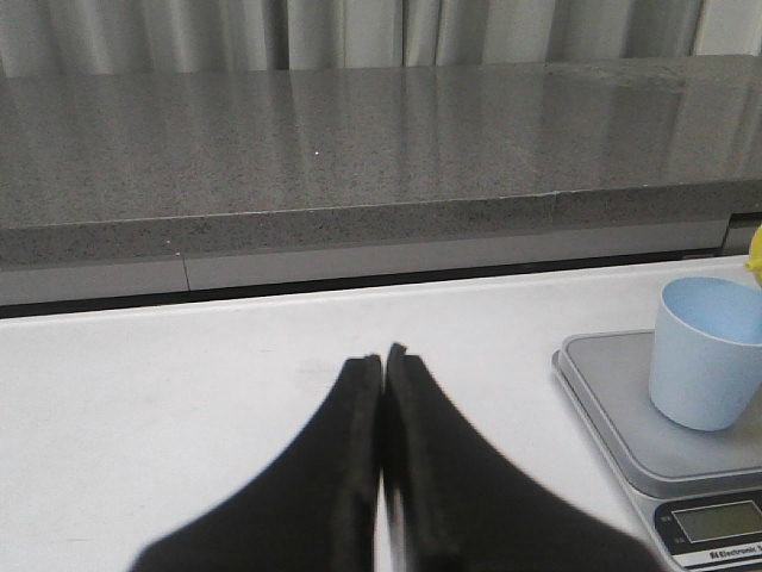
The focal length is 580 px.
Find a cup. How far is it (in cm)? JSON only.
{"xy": [705, 380], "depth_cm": 36.5}
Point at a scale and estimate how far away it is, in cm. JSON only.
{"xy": [692, 483], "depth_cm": 35.8}
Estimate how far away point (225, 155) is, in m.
0.685
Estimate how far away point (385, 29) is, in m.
1.078
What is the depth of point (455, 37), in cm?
111.7
